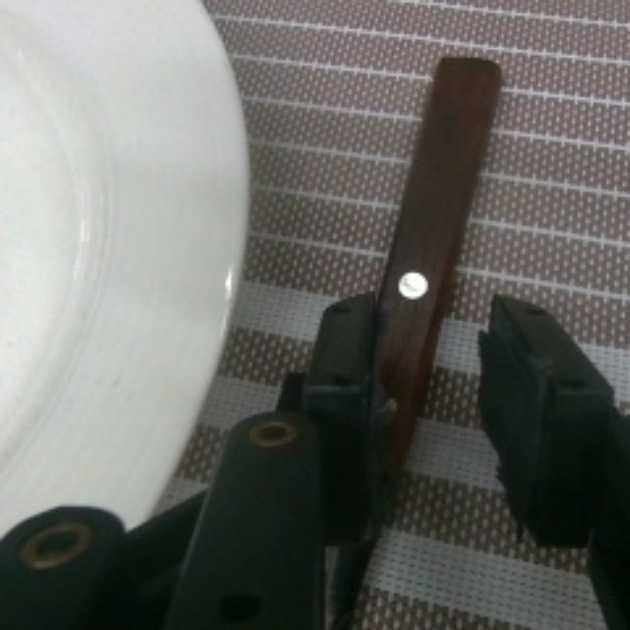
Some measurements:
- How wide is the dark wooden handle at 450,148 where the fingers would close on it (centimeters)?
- 1.4 cm
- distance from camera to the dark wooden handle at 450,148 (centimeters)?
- 13.0 cm
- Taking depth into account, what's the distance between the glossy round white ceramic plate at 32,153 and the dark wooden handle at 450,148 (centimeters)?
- 9.9 cm
